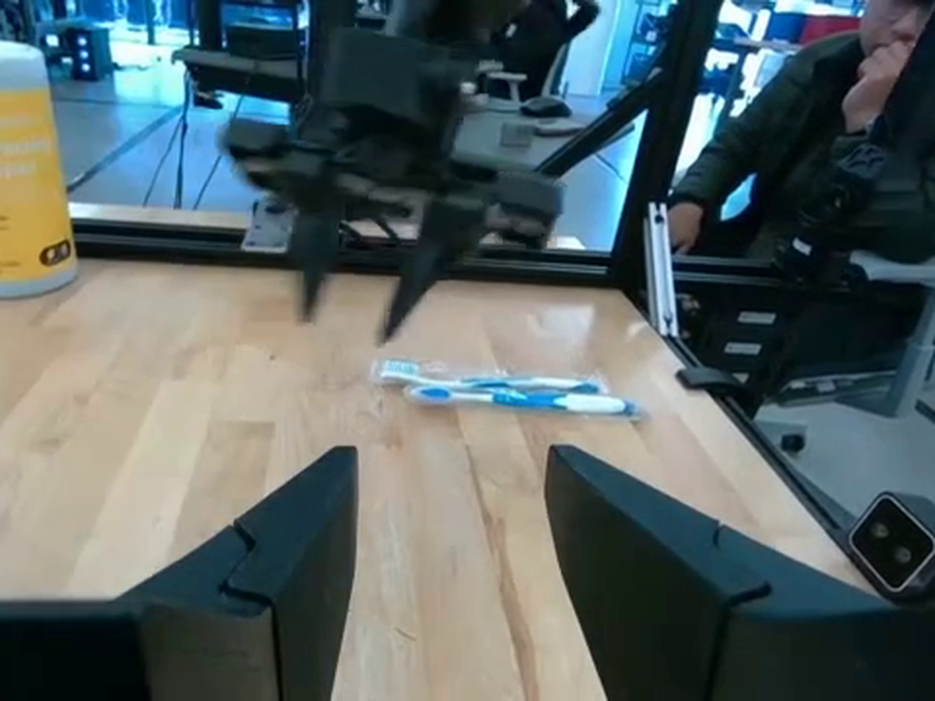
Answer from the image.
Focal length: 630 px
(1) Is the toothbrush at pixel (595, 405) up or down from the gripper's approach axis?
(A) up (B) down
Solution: B
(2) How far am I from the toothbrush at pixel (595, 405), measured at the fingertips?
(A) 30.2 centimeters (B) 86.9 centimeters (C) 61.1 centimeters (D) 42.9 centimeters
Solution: D
